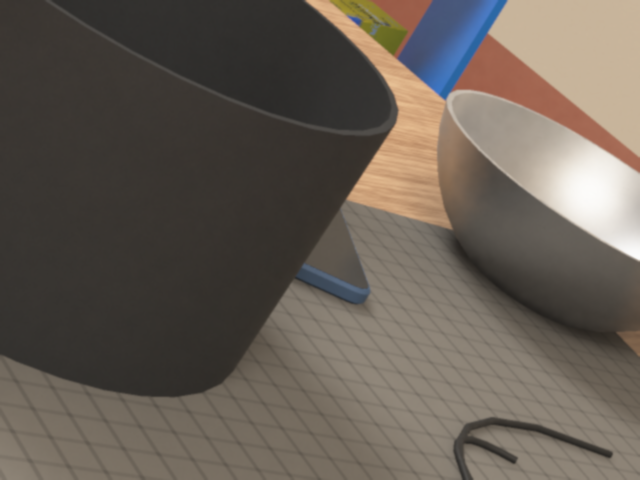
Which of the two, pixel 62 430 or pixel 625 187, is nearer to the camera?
pixel 62 430

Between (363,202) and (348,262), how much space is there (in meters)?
0.121

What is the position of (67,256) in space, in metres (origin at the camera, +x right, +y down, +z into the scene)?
(-0.083, 0.005, 0.681)

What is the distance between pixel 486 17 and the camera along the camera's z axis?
2239mm

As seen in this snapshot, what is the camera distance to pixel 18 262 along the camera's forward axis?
681 mm

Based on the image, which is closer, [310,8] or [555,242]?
[310,8]

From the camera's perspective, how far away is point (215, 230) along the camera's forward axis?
0.692m

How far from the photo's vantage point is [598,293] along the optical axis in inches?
39.04

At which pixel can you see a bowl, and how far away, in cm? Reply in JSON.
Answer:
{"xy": [531, 230], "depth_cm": 98.2}

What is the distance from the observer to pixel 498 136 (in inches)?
43.83

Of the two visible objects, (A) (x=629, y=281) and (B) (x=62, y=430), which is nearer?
(B) (x=62, y=430)

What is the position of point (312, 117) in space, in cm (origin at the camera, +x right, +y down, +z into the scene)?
(-0.3, -4.8, 81.7)

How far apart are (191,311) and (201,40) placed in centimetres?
17.4

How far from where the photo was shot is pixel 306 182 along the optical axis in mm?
703

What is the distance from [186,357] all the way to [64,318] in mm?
53

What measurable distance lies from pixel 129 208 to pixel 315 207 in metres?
0.075

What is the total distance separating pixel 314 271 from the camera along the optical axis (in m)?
0.899

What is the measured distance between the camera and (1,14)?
2.161ft
